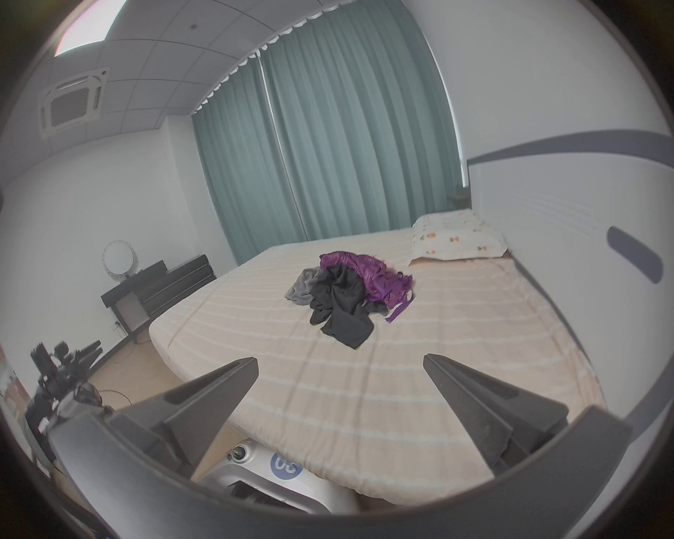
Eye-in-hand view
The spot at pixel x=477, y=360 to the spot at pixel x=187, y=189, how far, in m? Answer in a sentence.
The direct distance between the spot at pixel x=477, y=360 and the spot at pixel x=187, y=189 works out to 3.458 meters.
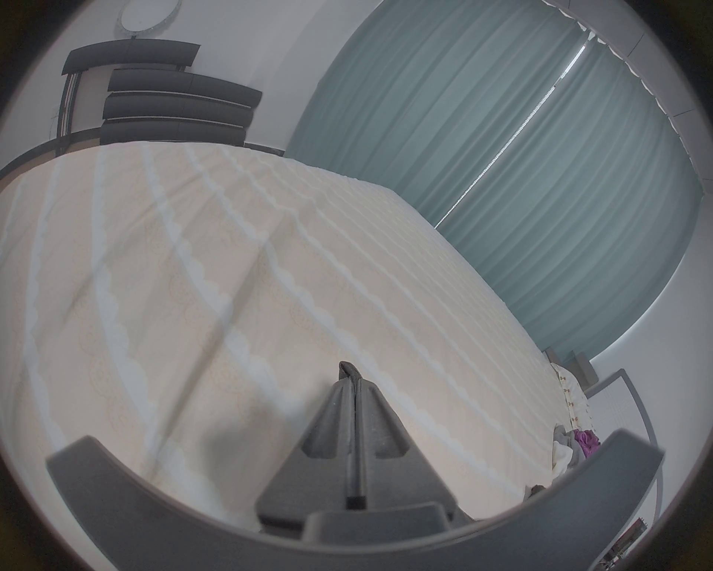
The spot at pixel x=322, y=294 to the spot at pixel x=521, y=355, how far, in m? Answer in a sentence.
The direct distance between the spot at pixel x=322, y=294 and the spot at pixel x=521, y=355 works out to 0.697 meters.
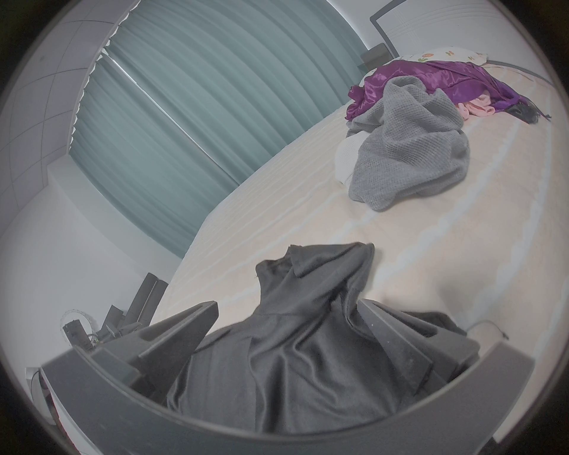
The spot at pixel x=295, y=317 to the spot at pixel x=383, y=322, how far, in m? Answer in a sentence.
The direct distance between the spot at pixel x=295, y=317 and the spot at pixel x=383, y=322 works out to 0.093 meters.
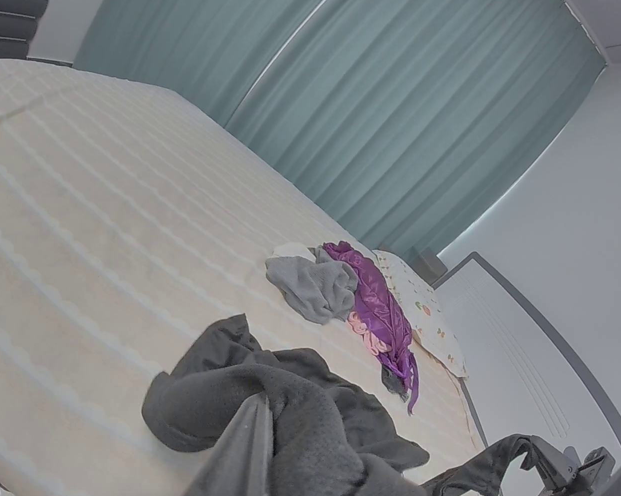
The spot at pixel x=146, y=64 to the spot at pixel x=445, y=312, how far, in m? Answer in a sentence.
The direct distance between the spot at pixel x=146, y=64 and the spot at pixel x=445, y=312 works out to 2.532 meters.
